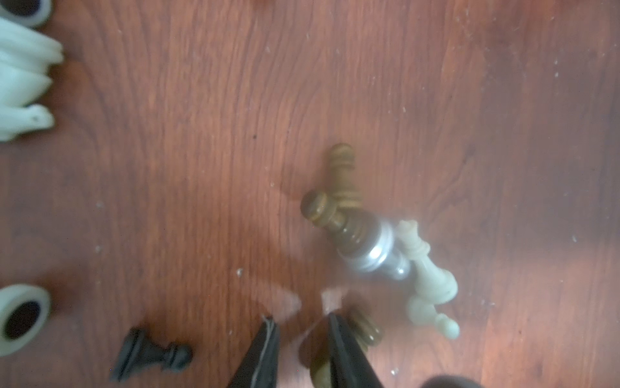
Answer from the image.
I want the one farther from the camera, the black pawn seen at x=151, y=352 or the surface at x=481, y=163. surface at x=481, y=163
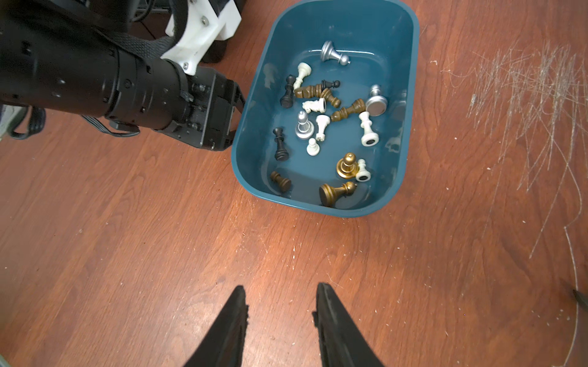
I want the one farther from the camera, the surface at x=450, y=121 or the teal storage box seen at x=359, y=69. teal storage box seen at x=359, y=69
